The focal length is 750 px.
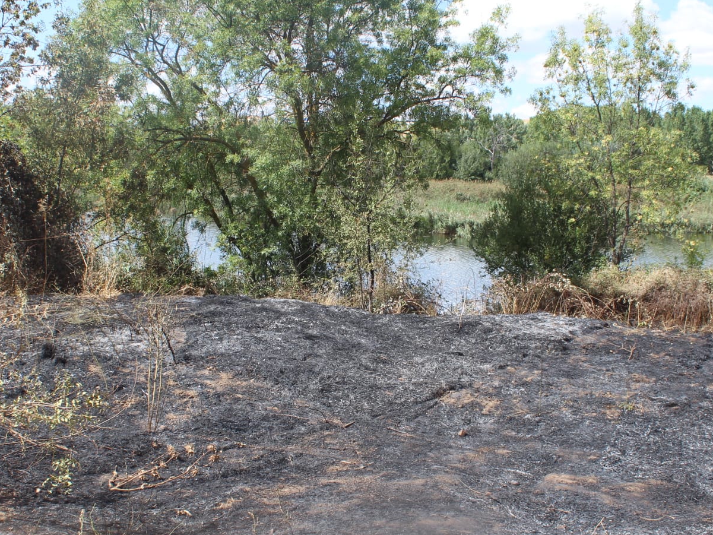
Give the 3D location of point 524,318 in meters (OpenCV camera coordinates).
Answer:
(2.06, 0.63, 9.36)

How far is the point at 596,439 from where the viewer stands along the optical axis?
5847mm

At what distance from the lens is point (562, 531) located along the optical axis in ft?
13.7

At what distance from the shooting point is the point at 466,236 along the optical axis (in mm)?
25539

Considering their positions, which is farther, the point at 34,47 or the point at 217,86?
the point at 217,86

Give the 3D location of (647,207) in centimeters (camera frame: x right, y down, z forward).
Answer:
(575, -117, 1528)

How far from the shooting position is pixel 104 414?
5.54 metres

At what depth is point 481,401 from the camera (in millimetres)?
6690

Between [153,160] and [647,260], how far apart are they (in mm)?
13938

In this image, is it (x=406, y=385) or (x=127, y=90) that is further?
(x=127, y=90)

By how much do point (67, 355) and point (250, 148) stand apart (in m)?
9.20

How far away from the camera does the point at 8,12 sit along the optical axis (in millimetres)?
11044

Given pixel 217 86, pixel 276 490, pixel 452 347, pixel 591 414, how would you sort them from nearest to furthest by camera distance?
pixel 276 490, pixel 591 414, pixel 452 347, pixel 217 86

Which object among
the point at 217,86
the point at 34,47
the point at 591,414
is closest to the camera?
the point at 591,414

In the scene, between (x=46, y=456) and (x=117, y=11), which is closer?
(x=46, y=456)

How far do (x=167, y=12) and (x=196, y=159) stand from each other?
10.0ft

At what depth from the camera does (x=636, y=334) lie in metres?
8.75

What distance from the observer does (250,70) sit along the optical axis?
582 inches

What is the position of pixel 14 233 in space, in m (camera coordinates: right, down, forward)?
(-4.63, -0.46, 10.09)

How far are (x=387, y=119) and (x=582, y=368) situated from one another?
921cm

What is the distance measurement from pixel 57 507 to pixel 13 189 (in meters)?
7.57

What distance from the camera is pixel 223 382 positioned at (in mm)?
6408

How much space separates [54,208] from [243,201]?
554 cm
